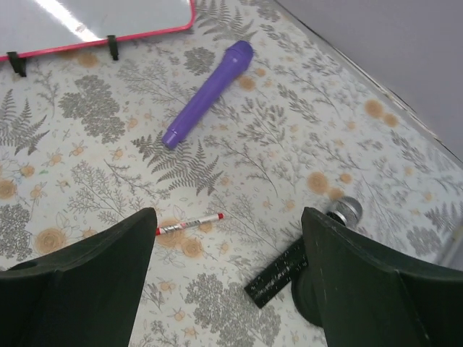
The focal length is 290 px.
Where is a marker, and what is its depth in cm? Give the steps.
Position in the image: (239, 54)
Endpoints: (162, 142), (249, 44)
Span in pixels = sqrt((249 - 162)^2 + (142 - 44)^2) = 131 px
Real span: about 22.9 cm
Depth = focal length * real span / span in pixels = 290 * 22.9 / 131 = 50.7 cm
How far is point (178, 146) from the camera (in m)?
0.475
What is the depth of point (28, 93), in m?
0.458
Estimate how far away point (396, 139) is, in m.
0.544
